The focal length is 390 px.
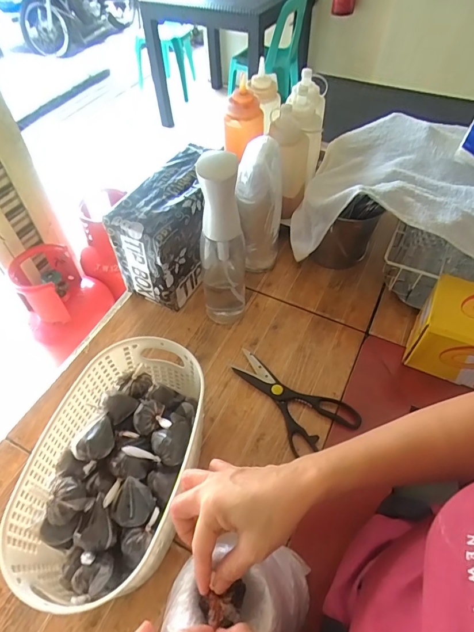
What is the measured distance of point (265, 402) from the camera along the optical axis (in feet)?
1.870

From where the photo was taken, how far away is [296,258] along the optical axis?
2.374 feet

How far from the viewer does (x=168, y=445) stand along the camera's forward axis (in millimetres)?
435

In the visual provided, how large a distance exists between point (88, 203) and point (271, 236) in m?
0.973

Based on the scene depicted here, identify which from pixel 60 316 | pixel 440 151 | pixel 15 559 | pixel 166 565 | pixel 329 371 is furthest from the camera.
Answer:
pixel 60 316

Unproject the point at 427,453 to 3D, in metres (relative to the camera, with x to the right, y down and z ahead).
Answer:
(0.164, 0.118, 0.333)

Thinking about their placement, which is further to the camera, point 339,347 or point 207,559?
point 339,347

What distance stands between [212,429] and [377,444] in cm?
25.9

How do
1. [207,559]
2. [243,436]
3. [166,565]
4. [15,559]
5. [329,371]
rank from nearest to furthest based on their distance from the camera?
[207,559] → [15,559] → [166,565] → [243,436] → [329,371]

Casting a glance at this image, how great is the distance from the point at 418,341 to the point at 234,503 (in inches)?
14.69

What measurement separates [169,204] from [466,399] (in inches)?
18.15

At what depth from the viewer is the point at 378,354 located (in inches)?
25.02

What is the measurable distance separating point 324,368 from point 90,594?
40.5 centimetres

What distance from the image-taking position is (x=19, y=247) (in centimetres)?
130.8

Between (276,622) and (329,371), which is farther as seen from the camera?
(329,371)

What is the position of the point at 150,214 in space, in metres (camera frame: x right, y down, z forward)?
(-0.128, -0.149, 0.572)

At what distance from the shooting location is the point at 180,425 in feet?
1.517

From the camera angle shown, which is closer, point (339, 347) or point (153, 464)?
point (153, 464)

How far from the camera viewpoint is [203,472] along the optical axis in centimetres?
37.4

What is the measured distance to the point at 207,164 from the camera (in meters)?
0.447

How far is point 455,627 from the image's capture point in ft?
0.635

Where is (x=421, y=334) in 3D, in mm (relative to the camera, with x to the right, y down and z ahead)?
(258, 25, 542)

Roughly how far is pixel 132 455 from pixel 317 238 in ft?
1.505
